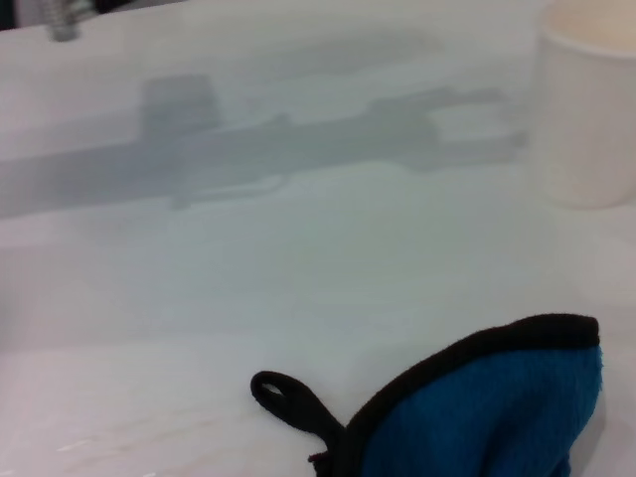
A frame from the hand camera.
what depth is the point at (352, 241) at 32.9 cm
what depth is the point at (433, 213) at 33.9 cm
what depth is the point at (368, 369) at 27.7 cm
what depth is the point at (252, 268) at 32.2 cm
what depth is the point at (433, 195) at 34.9 cm
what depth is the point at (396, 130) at 39.7 cm
